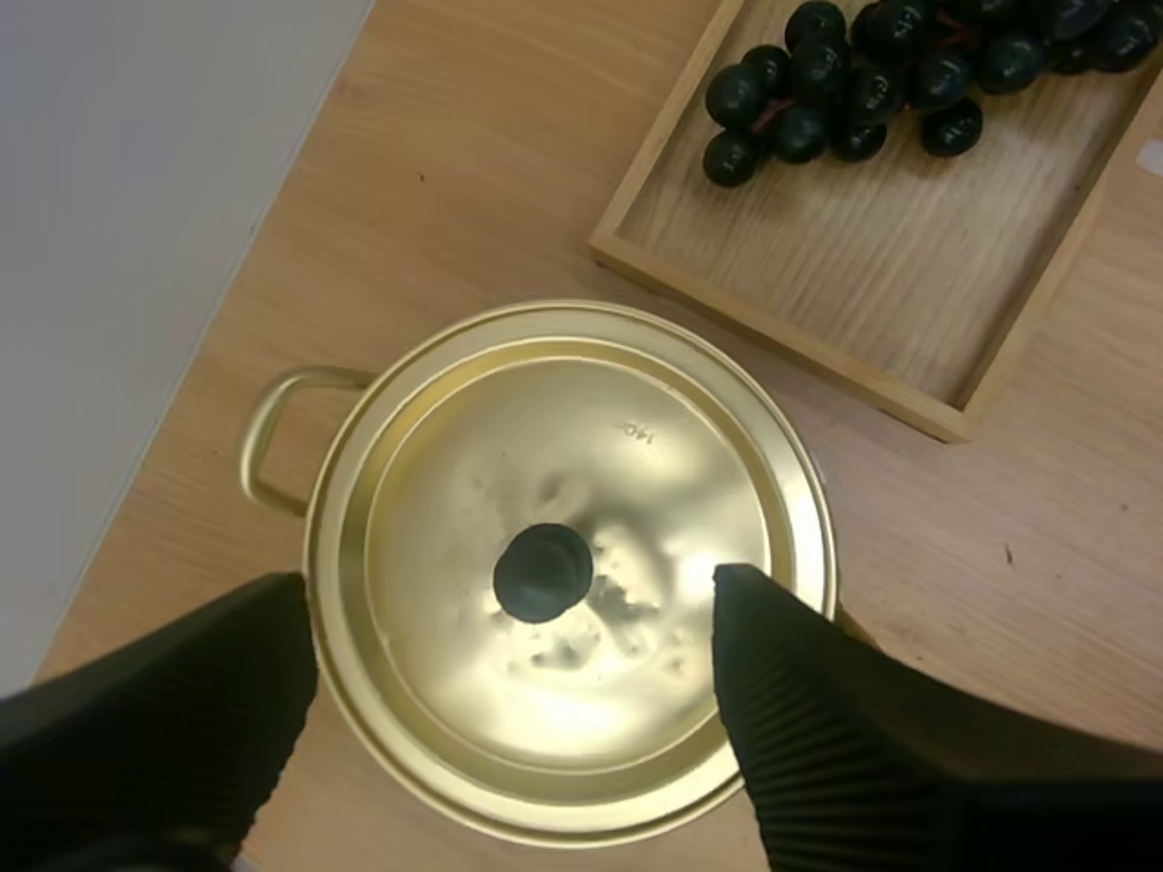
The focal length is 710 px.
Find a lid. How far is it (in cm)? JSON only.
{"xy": [600, 473], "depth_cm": 22.5}
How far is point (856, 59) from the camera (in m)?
0.253
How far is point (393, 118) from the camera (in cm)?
31.3
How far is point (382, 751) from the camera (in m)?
0.229
